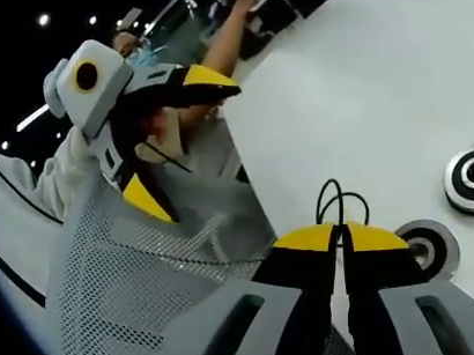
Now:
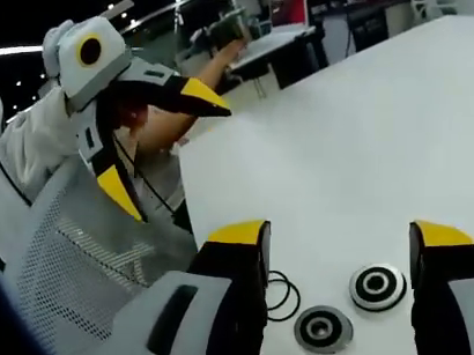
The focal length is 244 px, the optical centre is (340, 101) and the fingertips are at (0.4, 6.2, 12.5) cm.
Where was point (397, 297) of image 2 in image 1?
out of view
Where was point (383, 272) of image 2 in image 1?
out of view
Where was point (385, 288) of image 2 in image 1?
out of view
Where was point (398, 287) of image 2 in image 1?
out of view
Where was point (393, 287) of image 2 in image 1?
out of view
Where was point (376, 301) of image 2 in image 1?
out of view
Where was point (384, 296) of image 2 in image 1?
out of view
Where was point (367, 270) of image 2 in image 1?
[463, 157]
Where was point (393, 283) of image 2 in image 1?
out of view
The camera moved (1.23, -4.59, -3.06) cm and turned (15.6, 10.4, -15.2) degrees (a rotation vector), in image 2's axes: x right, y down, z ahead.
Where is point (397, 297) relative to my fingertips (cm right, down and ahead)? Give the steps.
Match in image 1: out of view, so can't triangulate
Depth by eye ≈ 13.2 cm
Right of the camera ≈ 4.2 cm
Down from the camera ≈ 14.2 cm
Offset = (right, down, depth) - fingertips = (4.2, 14.2, 13.2) - (0.4, 6.2, 12.5) = (3.8, 8.0, 0.7) cm
Between the fingers? no
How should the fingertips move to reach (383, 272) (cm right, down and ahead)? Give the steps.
Match in image 1: out of view, so can't triangulate
Depth by eye ≈ 15.1 cm
Right of the camera ≈ 3.2 cm
Down from the camera ≈ 12.9 cm
Offset = (right, down, depth) - fingertips = (3.2, 12.9, 15.1) - (0.4, 6.2, 12.5) = (2.8, 6.7, 2.6) cm
Between the fingers? no
